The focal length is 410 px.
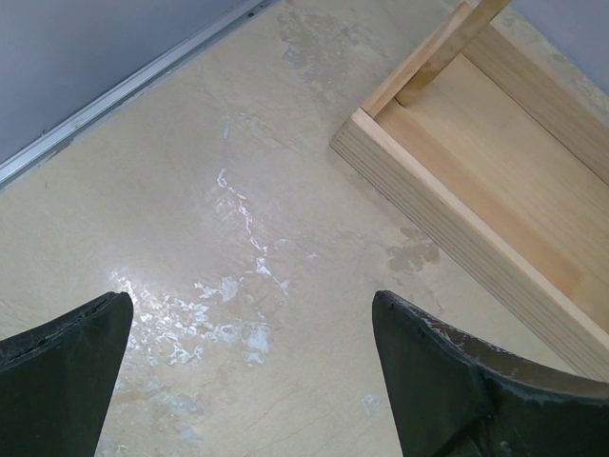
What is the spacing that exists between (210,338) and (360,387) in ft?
0.439

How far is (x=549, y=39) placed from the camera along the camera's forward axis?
22.46 inches

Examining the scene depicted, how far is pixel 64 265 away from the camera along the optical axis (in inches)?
11.98

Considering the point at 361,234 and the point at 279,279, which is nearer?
the point at 279,279

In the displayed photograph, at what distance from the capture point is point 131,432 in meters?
0.287

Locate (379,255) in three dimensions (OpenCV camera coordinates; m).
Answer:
(0.069, 0.026, 0.392)

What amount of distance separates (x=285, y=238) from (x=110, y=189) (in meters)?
0.156

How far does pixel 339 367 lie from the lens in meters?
0.350

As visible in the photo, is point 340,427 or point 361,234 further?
point 361,234

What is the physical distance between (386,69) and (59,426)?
1.503 ft

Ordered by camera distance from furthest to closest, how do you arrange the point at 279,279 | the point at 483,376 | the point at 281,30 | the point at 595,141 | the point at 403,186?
the point at 595,141
the point at 281,30
the point at 403,186
the point at 279,279
the point at 483,376

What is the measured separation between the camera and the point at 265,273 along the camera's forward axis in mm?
353

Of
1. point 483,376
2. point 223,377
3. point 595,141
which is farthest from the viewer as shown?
point 595,141

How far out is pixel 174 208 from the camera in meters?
0.344

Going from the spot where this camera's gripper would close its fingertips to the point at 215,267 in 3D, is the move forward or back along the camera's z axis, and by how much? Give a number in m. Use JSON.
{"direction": "forward", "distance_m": 0.194}

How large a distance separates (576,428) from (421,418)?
56 millimetres

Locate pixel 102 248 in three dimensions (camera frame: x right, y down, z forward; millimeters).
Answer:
(-163, 16, 317)

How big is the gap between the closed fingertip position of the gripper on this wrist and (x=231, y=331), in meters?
0.196

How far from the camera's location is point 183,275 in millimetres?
331

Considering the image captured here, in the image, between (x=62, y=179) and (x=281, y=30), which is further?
(x=281, y=30)

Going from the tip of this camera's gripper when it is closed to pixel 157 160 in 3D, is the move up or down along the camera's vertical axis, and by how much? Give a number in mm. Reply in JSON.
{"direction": "up", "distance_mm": 87}

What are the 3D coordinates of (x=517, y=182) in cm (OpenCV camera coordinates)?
(23.3, -5.1, 46.9)

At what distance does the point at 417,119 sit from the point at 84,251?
1.160 ft

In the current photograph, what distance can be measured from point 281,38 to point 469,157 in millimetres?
239

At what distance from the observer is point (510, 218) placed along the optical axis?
451 mm

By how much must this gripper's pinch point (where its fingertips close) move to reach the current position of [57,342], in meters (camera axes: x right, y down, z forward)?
(-0.039, 0.001, -0.055)

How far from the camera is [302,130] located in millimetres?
406
